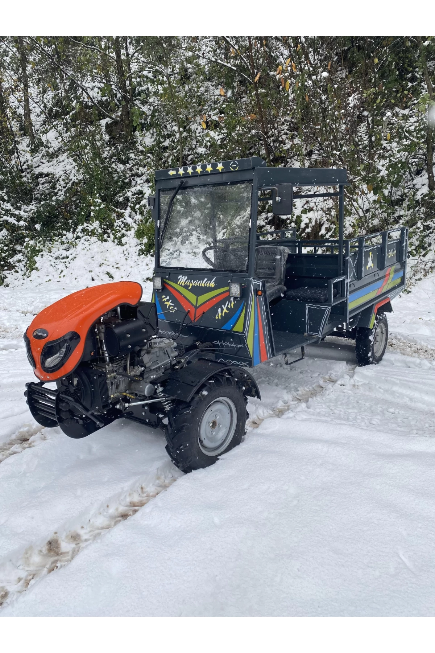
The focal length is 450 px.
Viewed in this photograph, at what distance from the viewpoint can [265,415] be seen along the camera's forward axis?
4.11 metres

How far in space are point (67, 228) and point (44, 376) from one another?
10.8 metres

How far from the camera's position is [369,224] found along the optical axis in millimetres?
10039

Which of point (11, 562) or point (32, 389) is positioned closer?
point (11, 562)

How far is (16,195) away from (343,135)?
9.54 metres

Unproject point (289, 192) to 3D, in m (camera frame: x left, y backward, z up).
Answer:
(-0.54, -3.38, 1.00)

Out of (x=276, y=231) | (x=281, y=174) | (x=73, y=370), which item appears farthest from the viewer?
(x=276, y=231)

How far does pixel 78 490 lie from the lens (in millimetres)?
2986

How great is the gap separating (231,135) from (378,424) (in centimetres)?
911

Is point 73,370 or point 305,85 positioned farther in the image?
point 305,85

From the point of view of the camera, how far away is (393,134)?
32.8ft

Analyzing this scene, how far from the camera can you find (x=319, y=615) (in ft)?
6.89

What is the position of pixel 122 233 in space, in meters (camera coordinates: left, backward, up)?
(2.52, -12.02, 2.45)

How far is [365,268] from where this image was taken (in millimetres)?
5078

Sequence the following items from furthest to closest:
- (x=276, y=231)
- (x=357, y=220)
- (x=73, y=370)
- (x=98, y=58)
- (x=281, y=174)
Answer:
(x=98, y=58) → (x=357, y=220) → (x=276, y=231) → (x=281, y=174) → (x=73, y=370)

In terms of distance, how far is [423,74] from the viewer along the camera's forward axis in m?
10.1

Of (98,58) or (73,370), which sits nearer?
(73,370)

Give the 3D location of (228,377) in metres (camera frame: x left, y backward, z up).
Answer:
(-0.08, -3.45, -0.39)

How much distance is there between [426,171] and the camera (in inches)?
398

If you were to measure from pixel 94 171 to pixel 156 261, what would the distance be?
9743 mm

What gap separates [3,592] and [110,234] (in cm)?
1071

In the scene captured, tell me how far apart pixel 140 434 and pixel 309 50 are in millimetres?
10795

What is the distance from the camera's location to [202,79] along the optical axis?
12.0 metres
